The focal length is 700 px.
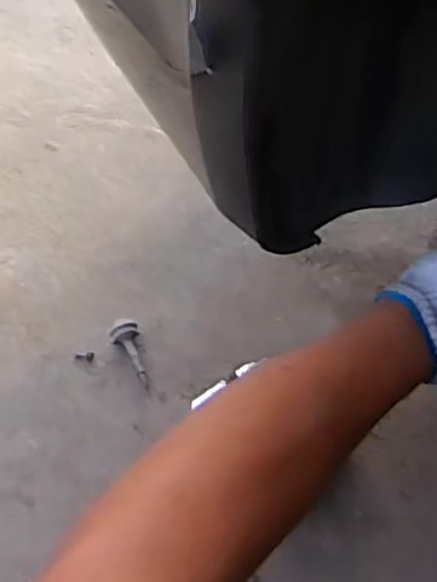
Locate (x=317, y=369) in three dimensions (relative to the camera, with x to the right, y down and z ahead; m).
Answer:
(0.054, 0.042, 0.379)

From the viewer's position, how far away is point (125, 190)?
1.354 metres

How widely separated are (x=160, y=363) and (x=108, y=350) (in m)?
0.091

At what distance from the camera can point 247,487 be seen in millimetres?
321

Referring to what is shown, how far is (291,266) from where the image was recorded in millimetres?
1180

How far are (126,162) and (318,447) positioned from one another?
1.128 m

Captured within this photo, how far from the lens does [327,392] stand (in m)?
0.374

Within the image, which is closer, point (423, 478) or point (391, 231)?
point (423, 478)

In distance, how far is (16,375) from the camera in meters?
1.092

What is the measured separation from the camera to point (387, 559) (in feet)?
2.910

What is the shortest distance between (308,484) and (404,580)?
610 mm

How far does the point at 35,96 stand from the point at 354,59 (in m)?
1.171

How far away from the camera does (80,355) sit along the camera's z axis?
1093 millimetres

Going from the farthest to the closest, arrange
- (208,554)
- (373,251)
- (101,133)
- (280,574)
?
(101,133) → (373,251) → (280,574) → (208,554)

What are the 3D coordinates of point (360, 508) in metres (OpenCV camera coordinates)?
(0.184, 0.281, 0.916)

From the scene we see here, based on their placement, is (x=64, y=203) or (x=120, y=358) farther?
(x=64, y=203)

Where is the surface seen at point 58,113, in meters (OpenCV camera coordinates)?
(-0.350, -0.391, 1.529)

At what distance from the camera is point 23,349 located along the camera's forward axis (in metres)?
1.121

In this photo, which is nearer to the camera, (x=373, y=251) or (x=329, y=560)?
(x=329, y=560)

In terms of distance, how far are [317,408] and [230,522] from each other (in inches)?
3.20

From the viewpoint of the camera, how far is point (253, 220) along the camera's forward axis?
1.666ft

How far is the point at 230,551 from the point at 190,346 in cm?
79.4

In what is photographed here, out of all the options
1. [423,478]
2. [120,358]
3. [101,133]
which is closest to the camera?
[423,478]
